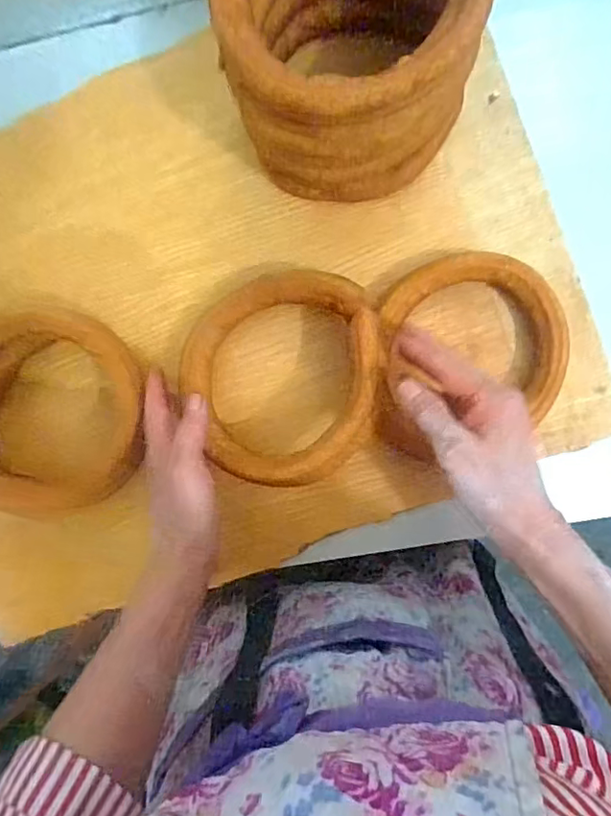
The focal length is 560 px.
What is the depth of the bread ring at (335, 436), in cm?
43.3
